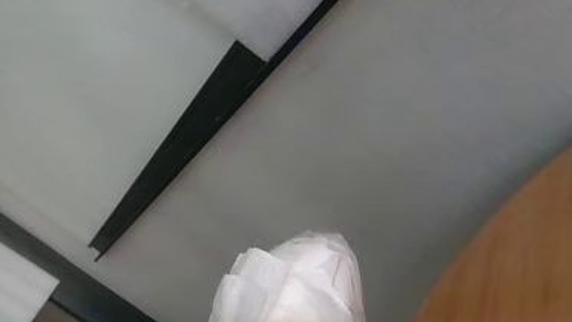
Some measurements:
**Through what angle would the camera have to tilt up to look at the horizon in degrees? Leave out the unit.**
10

